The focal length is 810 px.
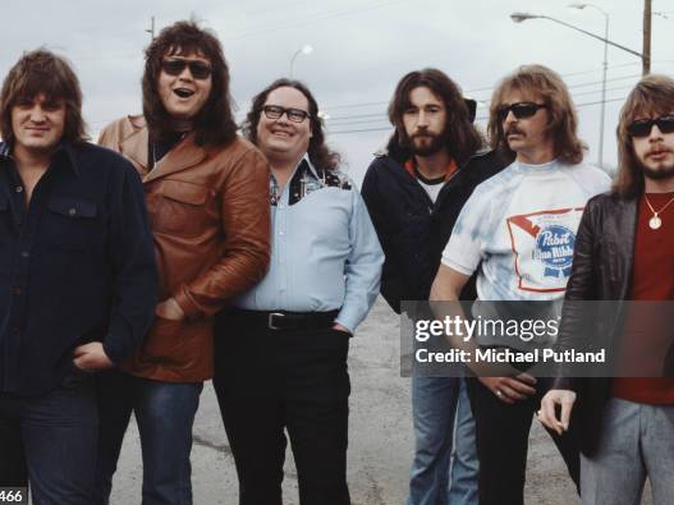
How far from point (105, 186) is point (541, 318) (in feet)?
5.45

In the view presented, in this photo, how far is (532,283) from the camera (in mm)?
3040

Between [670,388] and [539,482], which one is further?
[539,482]

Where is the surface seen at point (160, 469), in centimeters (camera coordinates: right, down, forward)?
(-66, 81, 302)

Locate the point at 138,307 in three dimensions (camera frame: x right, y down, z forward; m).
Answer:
(-0.69, 0.19, 2.81)

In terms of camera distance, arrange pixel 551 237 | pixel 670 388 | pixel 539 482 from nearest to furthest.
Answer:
pixel 670 388
pixel 551 237
pixel 539 482

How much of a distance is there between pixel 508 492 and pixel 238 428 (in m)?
1.11

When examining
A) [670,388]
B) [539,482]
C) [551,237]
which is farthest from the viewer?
[539,482]

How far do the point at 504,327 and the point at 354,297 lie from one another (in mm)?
669

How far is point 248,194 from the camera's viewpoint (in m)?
3.07

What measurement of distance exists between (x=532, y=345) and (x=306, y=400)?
92cm

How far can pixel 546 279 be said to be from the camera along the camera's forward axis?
3025 millimetres

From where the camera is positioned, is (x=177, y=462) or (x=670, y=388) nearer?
(x=670, y=388)

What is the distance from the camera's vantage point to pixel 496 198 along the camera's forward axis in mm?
3173

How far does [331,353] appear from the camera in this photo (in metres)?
3.32

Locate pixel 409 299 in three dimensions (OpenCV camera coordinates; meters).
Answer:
(0.34, 0.22, 3.74)

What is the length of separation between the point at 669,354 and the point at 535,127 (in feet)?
3.45

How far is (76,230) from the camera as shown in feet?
9.04

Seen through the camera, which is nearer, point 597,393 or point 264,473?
point 597,393

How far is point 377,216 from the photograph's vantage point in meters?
3.85

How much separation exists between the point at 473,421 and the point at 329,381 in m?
0.72

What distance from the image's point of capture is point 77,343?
2784 mm

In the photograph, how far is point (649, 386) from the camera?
101 inches
